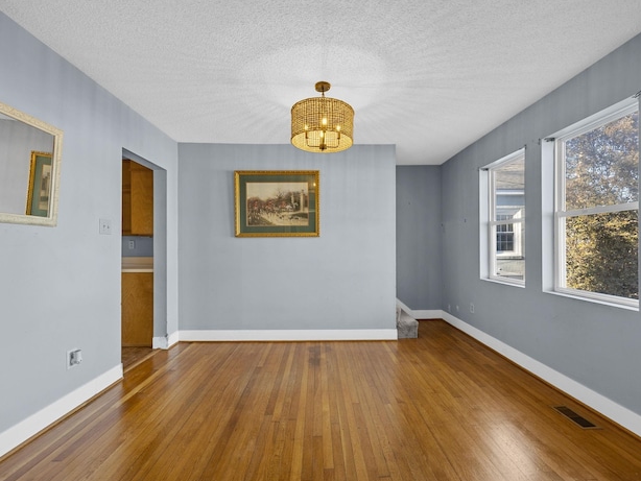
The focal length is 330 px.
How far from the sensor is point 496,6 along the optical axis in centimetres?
187

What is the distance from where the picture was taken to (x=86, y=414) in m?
2.40

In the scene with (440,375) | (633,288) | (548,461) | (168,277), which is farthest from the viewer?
(168,277)

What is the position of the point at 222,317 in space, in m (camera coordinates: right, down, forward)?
(-1.27, 1.00, 4.26)

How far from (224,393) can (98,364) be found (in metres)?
1.08

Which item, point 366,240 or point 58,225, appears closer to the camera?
point 58,225

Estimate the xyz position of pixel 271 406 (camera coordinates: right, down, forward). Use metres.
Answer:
(-0.37, 1.27, 2.52)

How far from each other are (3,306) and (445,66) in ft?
11.0

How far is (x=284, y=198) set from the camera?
4.24 m

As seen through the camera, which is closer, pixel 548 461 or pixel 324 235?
pixel 548 461

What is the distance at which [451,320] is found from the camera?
5.11 metres

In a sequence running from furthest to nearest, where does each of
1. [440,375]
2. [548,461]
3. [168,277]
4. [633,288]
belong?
[168,277]
[440,375]
[633,288]
[548,461]

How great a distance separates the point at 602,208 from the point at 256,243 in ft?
11.4

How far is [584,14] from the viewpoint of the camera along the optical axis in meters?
1.94

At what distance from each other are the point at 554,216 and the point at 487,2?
201 cm

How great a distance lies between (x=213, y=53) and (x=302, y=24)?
704 mm

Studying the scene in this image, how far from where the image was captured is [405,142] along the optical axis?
14.0ft

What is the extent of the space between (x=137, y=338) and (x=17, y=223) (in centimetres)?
247

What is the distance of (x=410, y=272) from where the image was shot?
554cm

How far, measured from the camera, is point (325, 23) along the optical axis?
6.52ft

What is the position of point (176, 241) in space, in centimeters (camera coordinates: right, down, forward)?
(-187, 1, 425)

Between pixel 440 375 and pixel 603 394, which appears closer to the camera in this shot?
pixel 603 394

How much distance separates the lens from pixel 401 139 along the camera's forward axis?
4156 millimetres
